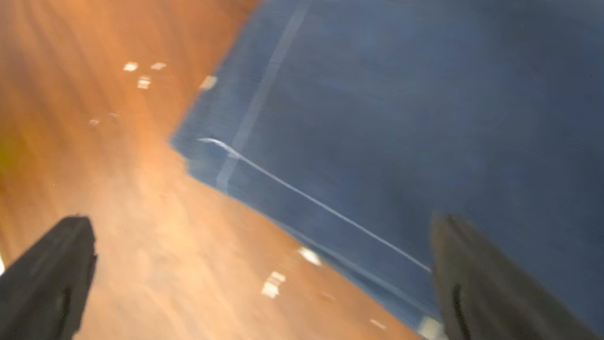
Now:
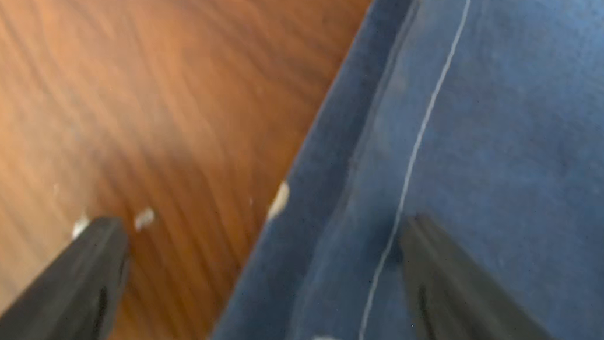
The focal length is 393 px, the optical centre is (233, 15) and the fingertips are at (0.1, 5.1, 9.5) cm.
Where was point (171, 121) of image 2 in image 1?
[175, 23]
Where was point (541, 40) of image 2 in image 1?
[341, 12]
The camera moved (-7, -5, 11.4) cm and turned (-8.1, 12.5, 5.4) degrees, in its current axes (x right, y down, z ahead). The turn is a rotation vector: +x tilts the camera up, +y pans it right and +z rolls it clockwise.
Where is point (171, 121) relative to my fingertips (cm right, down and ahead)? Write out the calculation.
In image 1: (175, 23)
Lens distortion: small
Without the rotation = (175, 23) rotated by (8.1, -12.5, -5.4) degrees = (81, -24)
Parallax in y = -24 - 121 = -145 px
Pixels from centre = -24 - 15 = -39 px
Depth = (focal length × move down - pixels from centre × move ahead) / parallax = (393 × (-5) - (-39) × 11.4) / (-145) = (-1965 - (-444.6)) / (-145) = -1520.4 / (-145) = 10.5 cm
Right of the camera ≈ -1.7 cm
Down from the camera ≈ 2.6 cm
From the fingertips = (right, down, depth) - fingertips = (-1.7, 2.6, 10.5) - (0.1, 5.1, 9.5) = (-1.8, -2.5, 1.0) cm
Between the fingers? no
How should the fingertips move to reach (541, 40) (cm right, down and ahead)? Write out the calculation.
In image 1: (341, 12)
Lens distortion: small
Without the rotation = (341, 12) rotated by (8.1, -12.5, -5.4) degrees = (250, -49)
Parallax in x = 250 - 541 = -291 px
Pixels from centre = 250 - 233 = 17 px
Depth = (focal length × move right - pixels from centre × move ahead) / parallax = (393 × (-7) - 17 × 11.4) / (-291) = (-2751 - 193.8) / (-291) = -2944.8 / (-291) = 10.1 cm
Right of the camera = (x - centre x) × depth / focal length = (541 - 233) × 10.1 / 393 = 7.9 cm
Down from the camera = (y - centre y) × depth / focal length = (40 - 15) × 10.1 / 393 = 0.6 cm
From the fingertips = (right, down, depth) - fingertips = (7.9, 0.6, 10.1) - (0.1, 5.1, 9.5) = (7.8, -4.5, 0.6) cm
Between the fingers? no
